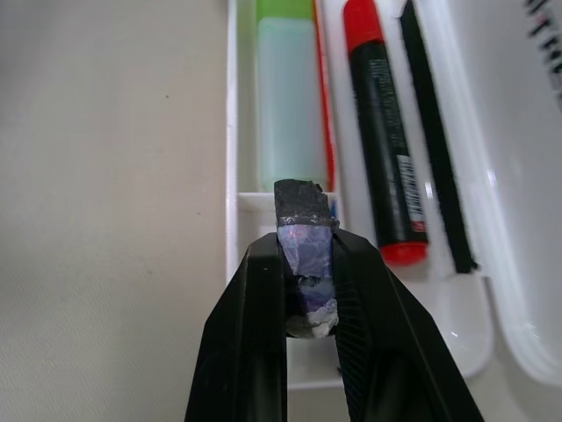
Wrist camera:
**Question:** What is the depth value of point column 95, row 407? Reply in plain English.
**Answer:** The z-distance from the camera to point column 95, row 407 is 11.0 cm.

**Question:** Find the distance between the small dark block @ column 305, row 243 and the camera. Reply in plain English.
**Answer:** The small dark block @ column 305, row 243 lies at roughly 8.7 cm from the camera.

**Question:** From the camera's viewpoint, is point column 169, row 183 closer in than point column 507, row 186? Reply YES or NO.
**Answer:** NO

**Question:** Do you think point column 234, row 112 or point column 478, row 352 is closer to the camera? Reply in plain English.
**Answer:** Of point column 234, row 112 and point column 478, row 352, the one in front from the camera's view is point column 478, row 352.

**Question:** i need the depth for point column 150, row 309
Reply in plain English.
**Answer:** The z-distance from the camera to point column 150, row 309 is 12.1 cm.

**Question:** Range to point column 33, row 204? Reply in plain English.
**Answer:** Point column 33, row 204 is at a depth of 12.8 cm.

